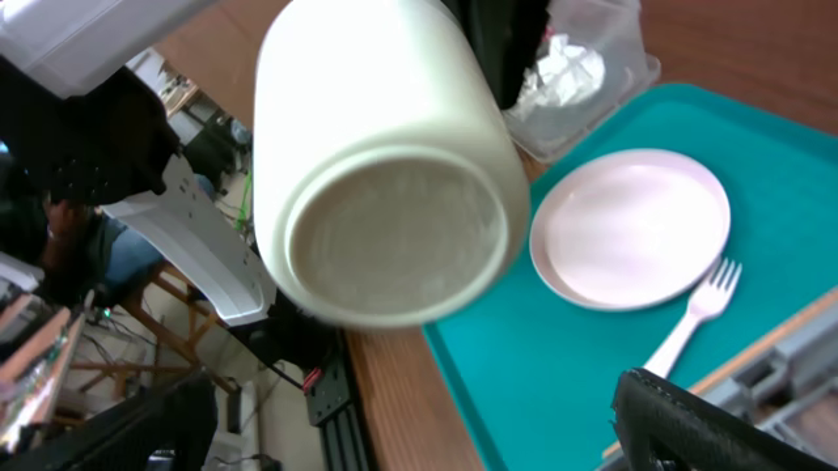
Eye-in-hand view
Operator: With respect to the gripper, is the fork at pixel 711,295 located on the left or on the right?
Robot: right
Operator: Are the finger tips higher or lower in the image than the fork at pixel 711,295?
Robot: lower
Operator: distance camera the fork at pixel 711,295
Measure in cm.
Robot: 35.2
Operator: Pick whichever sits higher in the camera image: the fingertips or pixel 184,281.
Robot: pixel 184,281
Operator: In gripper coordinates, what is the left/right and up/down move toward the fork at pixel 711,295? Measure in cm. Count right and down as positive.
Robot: (24.7, 12.2)
